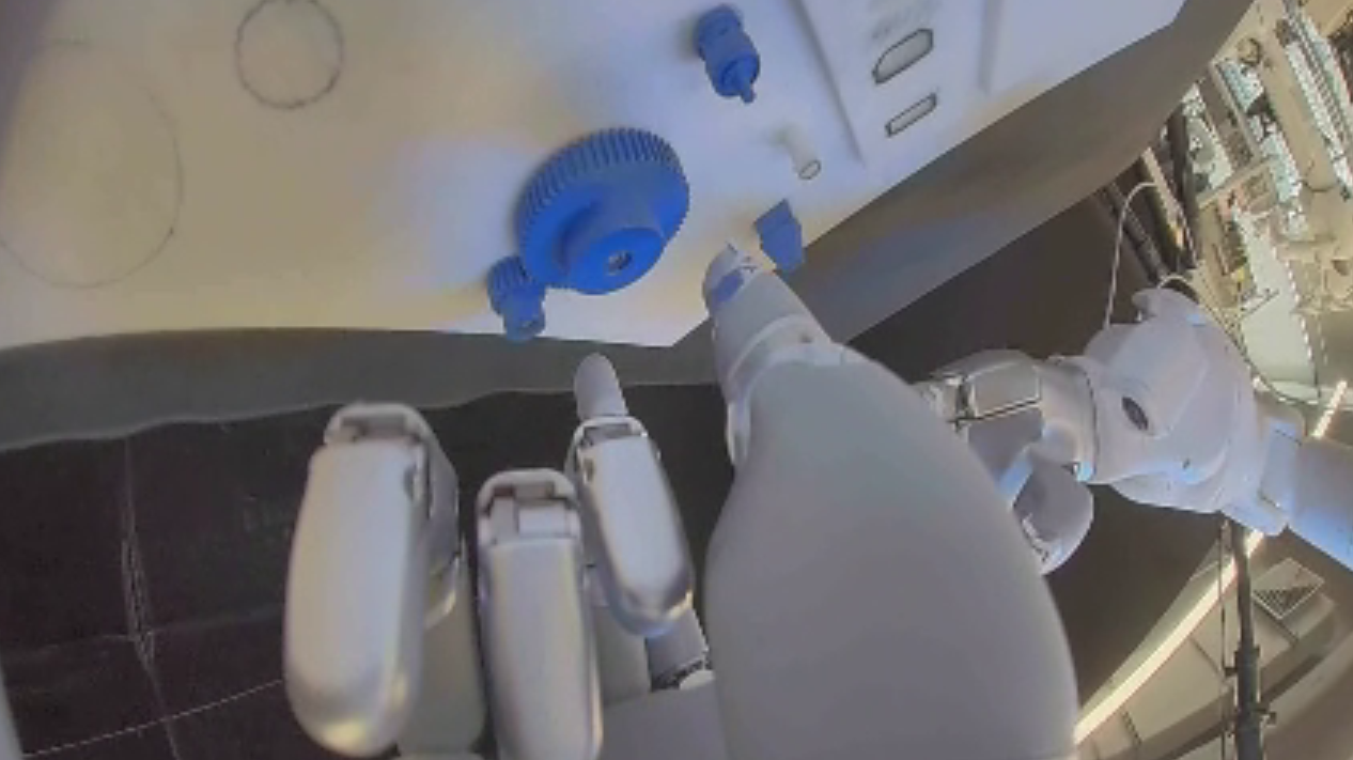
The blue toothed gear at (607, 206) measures 2.2 in across.
